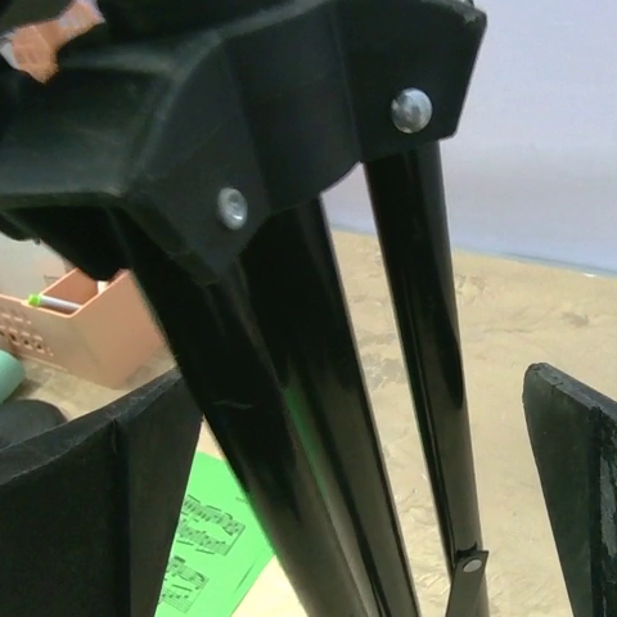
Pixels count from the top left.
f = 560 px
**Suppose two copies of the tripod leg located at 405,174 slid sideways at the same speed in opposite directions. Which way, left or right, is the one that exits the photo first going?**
right

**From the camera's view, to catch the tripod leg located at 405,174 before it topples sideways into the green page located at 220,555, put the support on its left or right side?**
left

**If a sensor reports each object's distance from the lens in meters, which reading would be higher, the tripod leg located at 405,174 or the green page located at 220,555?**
the green page

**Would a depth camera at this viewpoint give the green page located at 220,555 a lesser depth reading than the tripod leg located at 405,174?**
no

